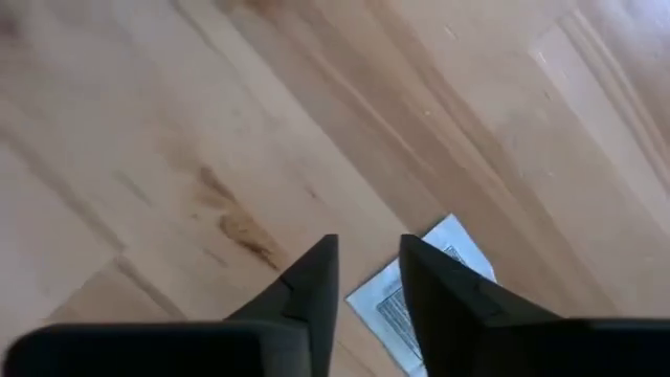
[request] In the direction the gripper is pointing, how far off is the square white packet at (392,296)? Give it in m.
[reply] 0.034
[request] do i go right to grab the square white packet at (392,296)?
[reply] yes
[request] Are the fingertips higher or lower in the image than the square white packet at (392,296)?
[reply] higher
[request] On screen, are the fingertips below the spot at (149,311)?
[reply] no
